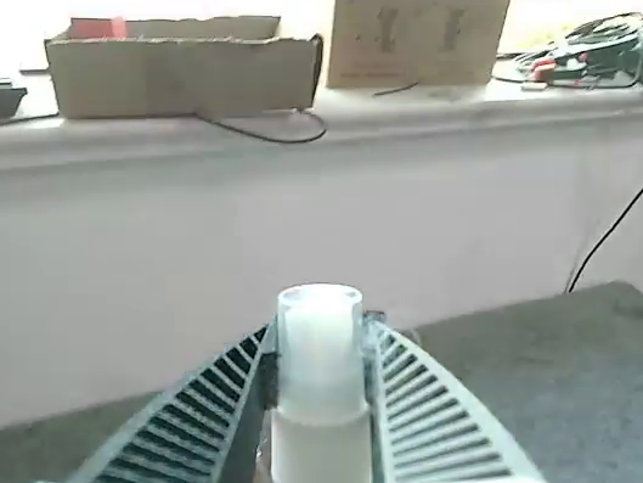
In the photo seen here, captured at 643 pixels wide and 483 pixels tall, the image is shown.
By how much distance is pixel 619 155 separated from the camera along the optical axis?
0.693m

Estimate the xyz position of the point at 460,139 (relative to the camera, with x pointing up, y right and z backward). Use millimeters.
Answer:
(107, 144, -583)

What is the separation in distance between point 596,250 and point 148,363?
1.916ft

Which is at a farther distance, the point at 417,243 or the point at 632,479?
the point at 417,243

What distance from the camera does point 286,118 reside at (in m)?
0.477

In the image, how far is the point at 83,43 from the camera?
1.261 ft

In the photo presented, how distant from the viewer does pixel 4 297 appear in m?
0.443

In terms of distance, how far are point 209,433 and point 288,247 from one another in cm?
44.6

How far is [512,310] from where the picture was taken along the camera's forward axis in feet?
2.455

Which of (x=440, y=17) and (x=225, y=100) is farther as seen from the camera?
(x=440, y=17)

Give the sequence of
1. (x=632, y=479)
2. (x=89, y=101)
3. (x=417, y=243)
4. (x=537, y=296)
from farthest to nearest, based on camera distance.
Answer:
(x=537, y=296) > (x=417, y=243) > (x=632, y=479) > (x=89, y=101)

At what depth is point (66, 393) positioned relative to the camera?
1.625 feet

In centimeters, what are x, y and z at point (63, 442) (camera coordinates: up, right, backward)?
(-18.6, -24.0, -50.0)

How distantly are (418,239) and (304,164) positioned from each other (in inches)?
6.67

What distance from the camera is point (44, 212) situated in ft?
1.422

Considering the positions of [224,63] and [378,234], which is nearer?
[224,63]

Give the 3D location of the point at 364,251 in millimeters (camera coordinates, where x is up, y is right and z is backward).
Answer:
(-10, 45, -584)

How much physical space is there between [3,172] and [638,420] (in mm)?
622

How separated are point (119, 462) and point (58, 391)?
0.462 metres

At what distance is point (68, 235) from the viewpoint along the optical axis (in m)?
0.448

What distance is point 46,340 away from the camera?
1.542ft

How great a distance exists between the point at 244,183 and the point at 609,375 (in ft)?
1.508

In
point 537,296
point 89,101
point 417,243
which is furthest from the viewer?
point 537,296
